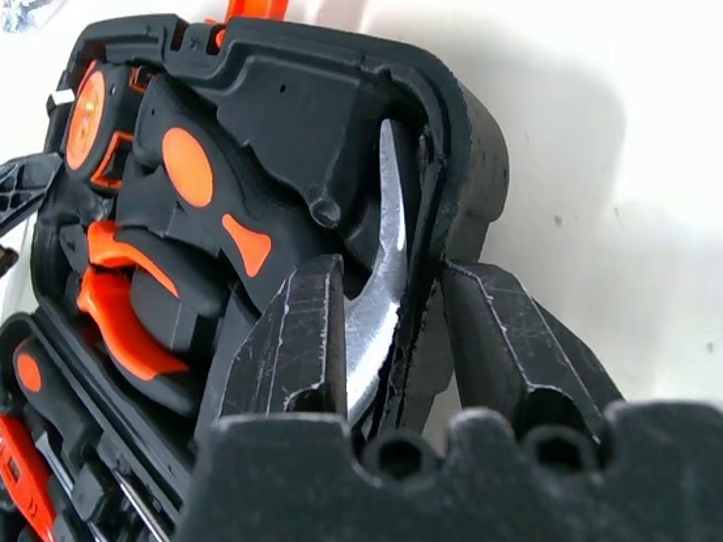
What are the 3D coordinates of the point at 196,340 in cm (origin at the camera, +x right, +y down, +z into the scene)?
(-5.8, 2.4, 18.0)

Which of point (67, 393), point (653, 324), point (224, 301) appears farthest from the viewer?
point (67, 393)

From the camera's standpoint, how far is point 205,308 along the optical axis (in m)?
0.167

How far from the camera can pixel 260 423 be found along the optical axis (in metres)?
0.062

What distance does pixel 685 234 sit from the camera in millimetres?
123

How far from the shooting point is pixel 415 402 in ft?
0.400

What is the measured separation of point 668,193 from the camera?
0.126 m

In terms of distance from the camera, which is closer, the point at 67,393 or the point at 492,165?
the point at 492,165

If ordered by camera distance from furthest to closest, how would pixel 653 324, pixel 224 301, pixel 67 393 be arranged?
pixel 67 393 > pixel 224 301 > pixel 653 324

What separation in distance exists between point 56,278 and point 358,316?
0.202m

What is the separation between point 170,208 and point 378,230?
9.3cm

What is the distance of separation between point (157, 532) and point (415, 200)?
0.147 m

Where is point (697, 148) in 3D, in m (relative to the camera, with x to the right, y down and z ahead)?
(0.081, -0.030, 0.124)

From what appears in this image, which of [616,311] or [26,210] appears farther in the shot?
[26,210]

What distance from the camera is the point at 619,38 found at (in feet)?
0.455

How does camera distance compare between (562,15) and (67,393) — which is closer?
(562,15)

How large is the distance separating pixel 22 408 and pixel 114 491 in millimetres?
101

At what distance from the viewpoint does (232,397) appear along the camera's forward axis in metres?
0.065

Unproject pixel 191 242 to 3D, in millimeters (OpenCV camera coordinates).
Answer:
(-60, -10, 182)

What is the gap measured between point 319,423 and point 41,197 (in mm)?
256

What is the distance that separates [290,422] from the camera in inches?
2.46

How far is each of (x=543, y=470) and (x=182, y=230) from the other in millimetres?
158

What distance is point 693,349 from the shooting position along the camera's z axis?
0.118 meters
